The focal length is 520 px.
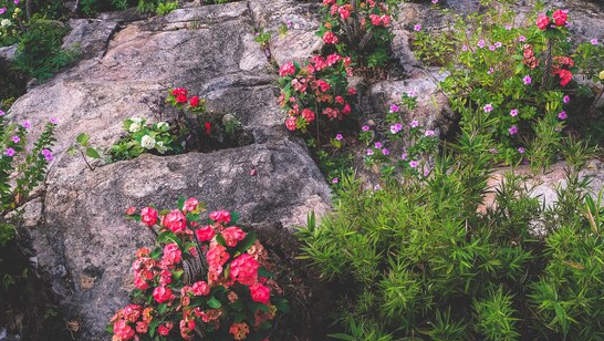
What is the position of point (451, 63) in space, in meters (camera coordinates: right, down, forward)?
(1.39, -0.99, 4.81)

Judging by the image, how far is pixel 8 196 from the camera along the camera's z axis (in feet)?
11.3

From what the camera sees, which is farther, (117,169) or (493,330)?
(117,169)

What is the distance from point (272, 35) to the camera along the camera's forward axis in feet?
19.3

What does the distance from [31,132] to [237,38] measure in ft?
7.79

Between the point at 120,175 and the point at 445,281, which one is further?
the point at 120,175

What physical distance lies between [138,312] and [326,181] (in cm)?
214

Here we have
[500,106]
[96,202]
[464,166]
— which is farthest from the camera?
[500,106]

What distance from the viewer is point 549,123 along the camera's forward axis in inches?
136

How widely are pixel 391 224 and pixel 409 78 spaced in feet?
8.77

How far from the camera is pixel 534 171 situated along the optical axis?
9.97 ft

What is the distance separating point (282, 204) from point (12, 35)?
450cm

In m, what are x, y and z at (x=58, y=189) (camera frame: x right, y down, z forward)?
(-1.82, 0.14, 3.96)

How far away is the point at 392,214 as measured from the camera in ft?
9.40

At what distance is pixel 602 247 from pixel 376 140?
2.60 m

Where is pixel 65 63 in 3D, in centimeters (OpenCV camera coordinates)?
(-255, -115, 572)

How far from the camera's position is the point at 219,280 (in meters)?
2.45

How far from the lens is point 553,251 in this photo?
2.73 m

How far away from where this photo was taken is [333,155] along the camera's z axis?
15.5 ft

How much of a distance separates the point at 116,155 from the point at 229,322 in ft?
7.37

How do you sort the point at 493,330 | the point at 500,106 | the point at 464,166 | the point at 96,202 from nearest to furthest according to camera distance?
the point at 493,330
the point at 464,166
the point at 96,202
the point at 500,106

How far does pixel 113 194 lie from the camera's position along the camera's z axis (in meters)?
3.79
